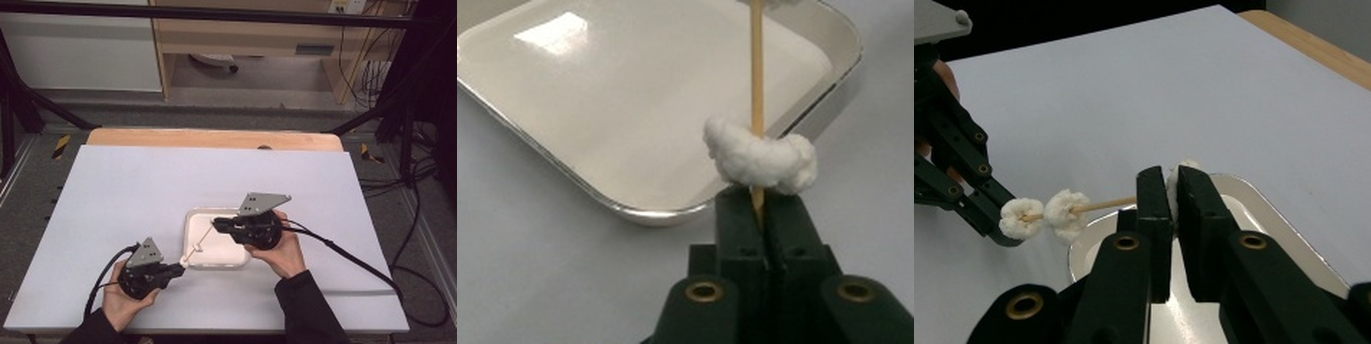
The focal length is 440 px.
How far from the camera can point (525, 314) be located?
5.17 inches

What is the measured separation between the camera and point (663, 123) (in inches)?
7.10

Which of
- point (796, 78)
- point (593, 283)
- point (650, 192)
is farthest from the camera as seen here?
point (796, 78)

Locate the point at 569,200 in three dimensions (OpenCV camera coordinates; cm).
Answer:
(-4.0, 1.0, 15.7)

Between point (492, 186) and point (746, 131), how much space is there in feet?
0.363

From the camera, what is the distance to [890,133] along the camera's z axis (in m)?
0.192

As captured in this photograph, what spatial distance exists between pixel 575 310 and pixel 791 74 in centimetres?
14.0

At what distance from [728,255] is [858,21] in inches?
8.48

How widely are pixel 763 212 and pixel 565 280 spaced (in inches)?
3.03

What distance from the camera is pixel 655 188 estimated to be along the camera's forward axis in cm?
16.1

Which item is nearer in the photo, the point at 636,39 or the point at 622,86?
the point at 622,86

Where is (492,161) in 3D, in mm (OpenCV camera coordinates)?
(-70, -3, 164)

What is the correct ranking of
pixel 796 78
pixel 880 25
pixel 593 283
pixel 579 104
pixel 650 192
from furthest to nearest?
pixel 880 25, pixel 796 78, pixel 579 104, pixel 650 192, pixel 593 283

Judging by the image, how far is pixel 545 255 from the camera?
0.470 feet

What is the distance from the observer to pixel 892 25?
0.243m

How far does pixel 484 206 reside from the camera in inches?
6.01

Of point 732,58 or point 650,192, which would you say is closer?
point 650,192

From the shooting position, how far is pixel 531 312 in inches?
5.19

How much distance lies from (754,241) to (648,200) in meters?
0.086

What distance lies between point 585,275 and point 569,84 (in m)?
0.086

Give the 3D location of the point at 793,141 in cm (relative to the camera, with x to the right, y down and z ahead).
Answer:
(2.0, -0.6, 8.2)

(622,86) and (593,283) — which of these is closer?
(593,283)

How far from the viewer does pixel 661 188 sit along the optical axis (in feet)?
0.529
